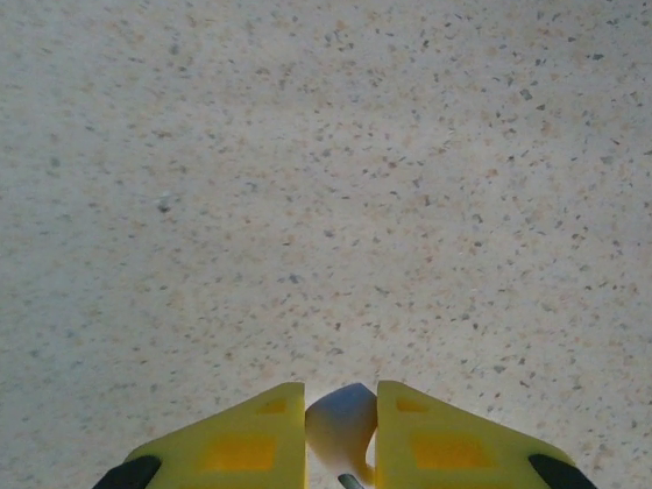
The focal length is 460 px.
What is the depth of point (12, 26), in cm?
22.3
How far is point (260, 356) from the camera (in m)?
0.217
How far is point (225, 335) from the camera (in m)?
0.220
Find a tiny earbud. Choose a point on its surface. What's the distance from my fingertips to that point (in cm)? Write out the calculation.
Where the fingertips would meet: at (341, 408), depth ≈ 9.3 cm
Tiny earbud: at (337, 411), depth ≈ 9.0 cm
Ahead = object depth − fingertip depth = 9.0 − 9.3 = -0.3 cm
Right of the fingertips ≈ -0.1 cm
Down from the fingertips ≈ 0.0 cm
Distance = √(ahead² + right² + down²) = √((-0.3)² + (-0.1)² + 0.0²) = 0.3 cm
